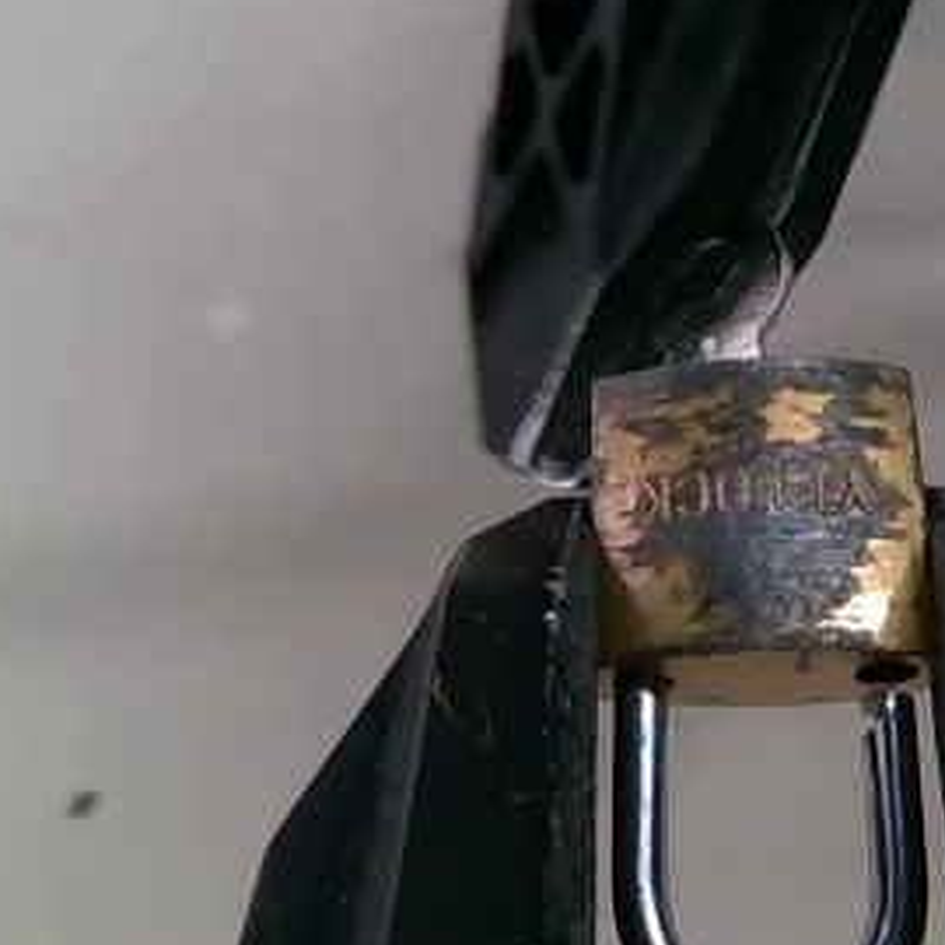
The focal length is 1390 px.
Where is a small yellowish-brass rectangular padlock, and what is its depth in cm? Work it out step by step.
Location: (761, 523)
Edges: (601, 539), (926, 523)
Span in pixels = √((926 − 601)² + (539 − 523)²) = 325 px
True span ≈ 2.2 cm
Depth = focal length × true span ÷ span in pixels = 1390 × 2.2 ÷ 325 = 9.4 cm
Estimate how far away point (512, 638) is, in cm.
8.0
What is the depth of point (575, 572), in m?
0.090
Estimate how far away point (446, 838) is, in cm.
6.5
